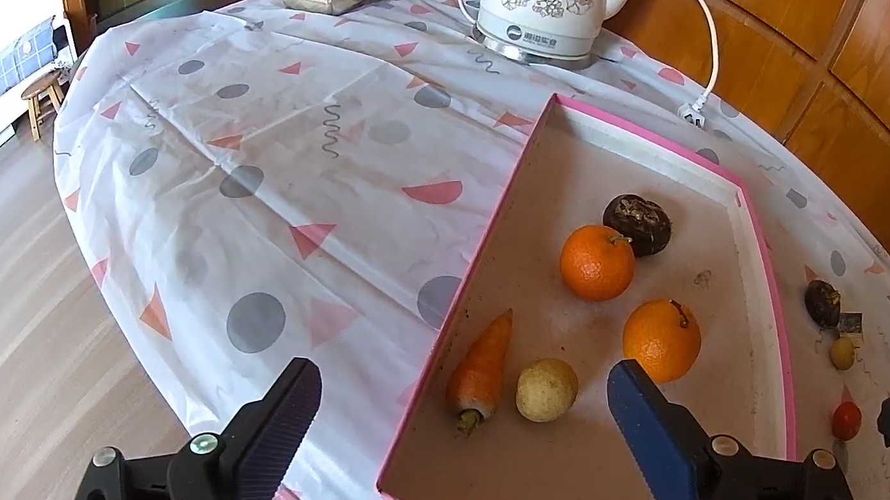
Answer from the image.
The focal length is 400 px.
<question>With a barrier placed midway between the dark round fruit at (x=635, y=217) and the carrot, which side of it in the image, right or left, would the arm reach to grab the dark round fruit at (x=635, y=217)?</question>
<answer>Right.</answer>
<question>Would the camera flash's light be stronger by the time it reached the dark round fruit at (x=635, y=217) than at the carrot?</question>
<answer>No.</answer>
<question>Which of the yellow round fruit at (x=546, y=387) or the dark round fruit at (x=635, y=217) has the larger y coordinate if y increases upward in the image?</question>
<answer>The dark round fruit.</answer>
<question>Relative to the dark round fruit at (x=635, y=217), is steering to the left a move toward or away from it?</question>
<answer>Away from.</answer>
<question>With one ping from a sonar on the camera, would it pick up the echo off the carrot after the one off the dark round fruit at (x=635, y=217)?</question>
<answer>No.</answer>
